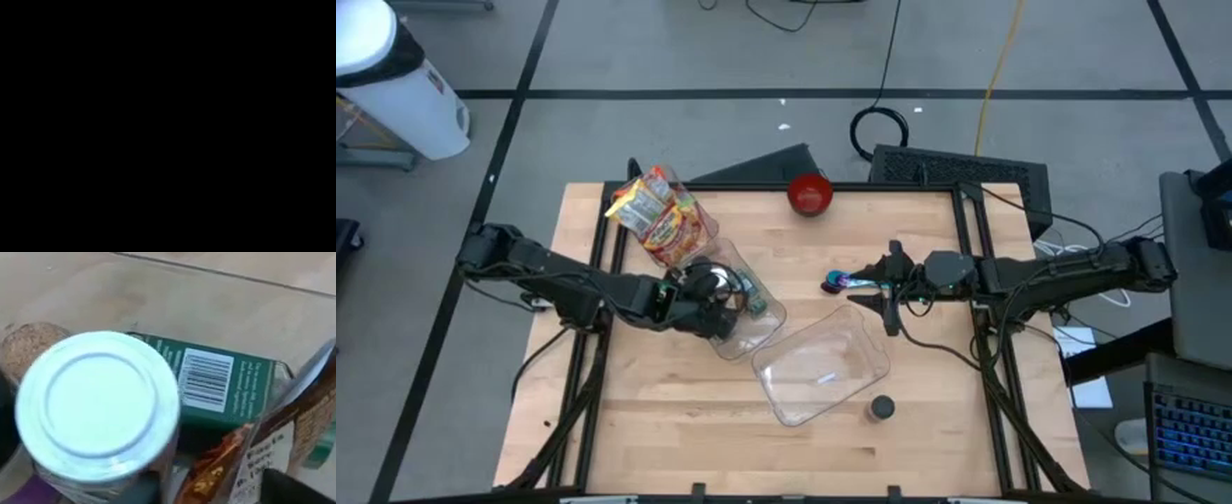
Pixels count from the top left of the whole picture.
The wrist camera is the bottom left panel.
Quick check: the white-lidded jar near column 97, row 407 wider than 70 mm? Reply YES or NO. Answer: NO
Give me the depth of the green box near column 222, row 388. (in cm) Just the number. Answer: 18.3
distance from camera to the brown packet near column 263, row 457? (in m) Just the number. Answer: 0.126
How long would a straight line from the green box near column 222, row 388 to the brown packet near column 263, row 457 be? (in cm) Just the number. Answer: 6.3
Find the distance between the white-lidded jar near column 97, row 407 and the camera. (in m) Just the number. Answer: 0.109
